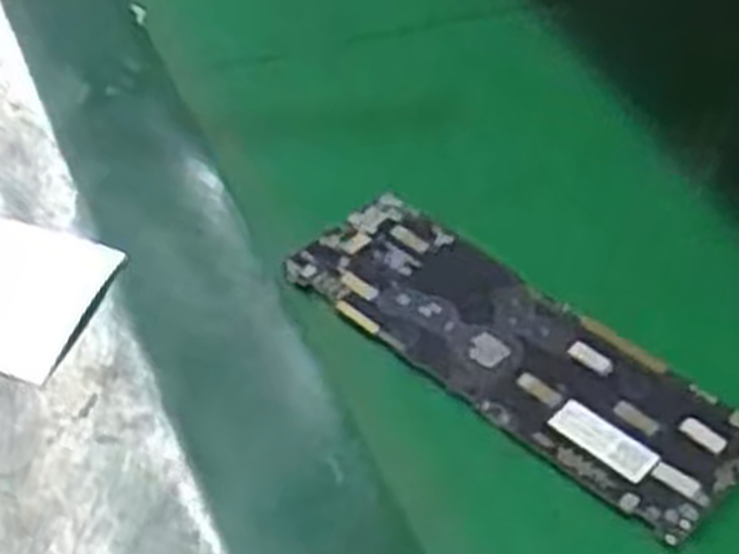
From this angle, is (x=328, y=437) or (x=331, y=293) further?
(x=331, y=293)

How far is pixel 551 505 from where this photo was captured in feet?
0.895

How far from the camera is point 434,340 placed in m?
0.307

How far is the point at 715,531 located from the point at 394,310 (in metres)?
0.097

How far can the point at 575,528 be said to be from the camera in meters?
0.269

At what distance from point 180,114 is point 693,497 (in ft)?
0.630

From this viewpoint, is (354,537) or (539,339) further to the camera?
(539,339)

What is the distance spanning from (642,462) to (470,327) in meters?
0.057

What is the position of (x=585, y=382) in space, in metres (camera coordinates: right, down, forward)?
(0.053, 0.027, 0.297)

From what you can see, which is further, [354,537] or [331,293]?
[331,293]

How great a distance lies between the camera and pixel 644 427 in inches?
11.31

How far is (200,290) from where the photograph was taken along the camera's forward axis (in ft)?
1.003

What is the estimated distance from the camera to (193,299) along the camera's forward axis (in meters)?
0.305

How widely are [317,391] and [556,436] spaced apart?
2.30 inches

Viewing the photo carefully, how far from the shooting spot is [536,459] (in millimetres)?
281

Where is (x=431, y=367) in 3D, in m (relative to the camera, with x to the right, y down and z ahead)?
(0.016, 0.023, 0.301)

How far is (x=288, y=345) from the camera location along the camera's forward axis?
293 millimetres

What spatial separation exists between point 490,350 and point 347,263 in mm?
48

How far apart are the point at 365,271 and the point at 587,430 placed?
0.250 feet

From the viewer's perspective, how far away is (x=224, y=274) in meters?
0.306

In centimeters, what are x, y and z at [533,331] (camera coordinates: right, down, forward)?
(4.2, 1.4, 31.0)
